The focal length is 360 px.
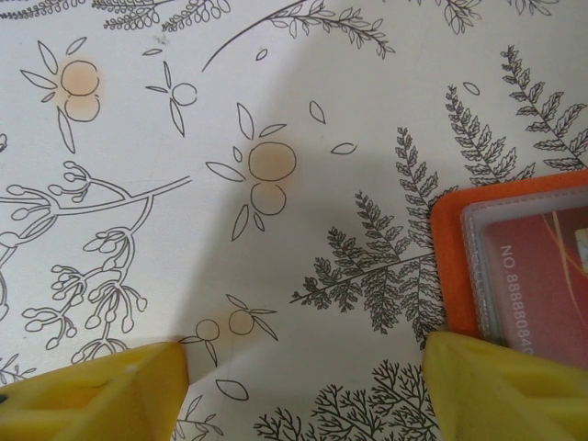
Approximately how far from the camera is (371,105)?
97 mm

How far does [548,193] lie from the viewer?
87mm

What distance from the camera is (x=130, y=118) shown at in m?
0.097

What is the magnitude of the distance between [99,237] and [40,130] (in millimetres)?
34

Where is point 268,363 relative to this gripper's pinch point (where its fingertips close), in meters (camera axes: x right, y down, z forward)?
(-0.009, 0.003, 0.000)

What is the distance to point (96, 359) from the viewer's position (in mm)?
78

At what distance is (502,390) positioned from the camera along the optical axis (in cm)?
6.2

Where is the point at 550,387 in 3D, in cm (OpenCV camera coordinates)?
(4.8, 3.2, 6.7)

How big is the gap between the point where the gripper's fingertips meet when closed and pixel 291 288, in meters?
0.017

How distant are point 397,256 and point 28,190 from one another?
3.98 inches

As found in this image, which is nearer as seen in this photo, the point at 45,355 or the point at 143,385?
the point at 143,385

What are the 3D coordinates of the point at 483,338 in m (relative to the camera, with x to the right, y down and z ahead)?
(0.046, 0.029, 0.088)

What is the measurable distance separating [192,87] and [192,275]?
0.051 metres

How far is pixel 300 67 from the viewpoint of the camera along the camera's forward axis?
98mm

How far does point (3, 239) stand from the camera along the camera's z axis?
9.6 cm

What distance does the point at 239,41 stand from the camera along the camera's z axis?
0.322 ft

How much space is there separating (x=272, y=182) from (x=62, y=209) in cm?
5.7

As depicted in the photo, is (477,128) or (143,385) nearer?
(143,385)

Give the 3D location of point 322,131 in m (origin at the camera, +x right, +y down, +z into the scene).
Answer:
(0.007, -0.024, 0.097)

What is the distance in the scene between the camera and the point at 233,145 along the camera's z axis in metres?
0.097

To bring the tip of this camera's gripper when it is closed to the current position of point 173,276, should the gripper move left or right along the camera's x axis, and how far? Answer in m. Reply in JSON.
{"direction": "left", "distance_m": 0.035}

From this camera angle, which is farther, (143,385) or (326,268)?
(326,268)

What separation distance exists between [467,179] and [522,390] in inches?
2.03
